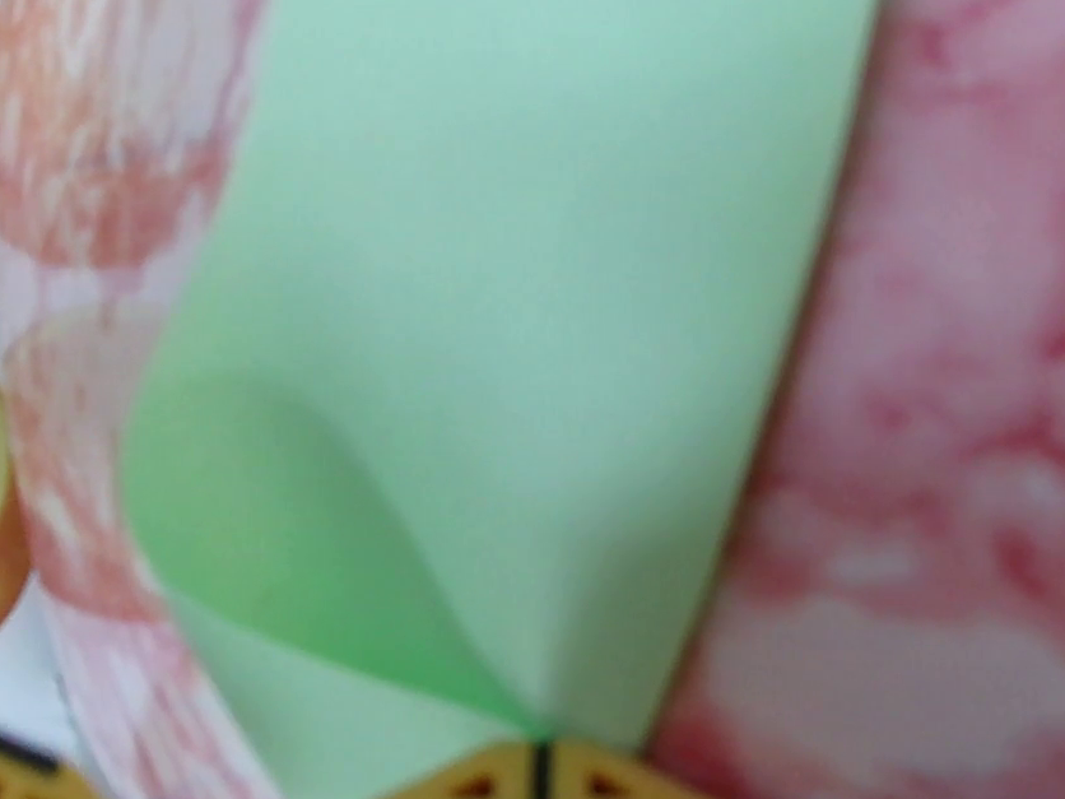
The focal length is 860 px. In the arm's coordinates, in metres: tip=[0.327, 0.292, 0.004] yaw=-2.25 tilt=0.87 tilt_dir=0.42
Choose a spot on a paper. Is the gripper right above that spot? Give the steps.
Paper: pixel (460, 380)
Where the gripper would land: (598, 784)
Error right in the image ≈ -0.015 m
Error up in the image ≈ 0.047 m
Image right, in the arm's axes = (cos(yaw), sin(yaw)) = (cos(-2.25), sin(-2.25)) = (-0.628, -0.778)
Image up, in the arm's axes = (-sin(yaw), cos(yaw)) = (0.778, -0.628)
Move = error right × image right + error up × image up = -0.015 × (-0.628, -0.778) + 0.047 × (0.778, -0.628) = (0.046, -0.018) m
Target = tip + move = (0.327, 0.292) + (0.046, -0.018) = (0.373, 0.274) m
Distance to move = √(0.046² + (-0.018)²) = 0.049 m
Lined up (within 0.02 m)? 0.049 ≥ 0.02, so no
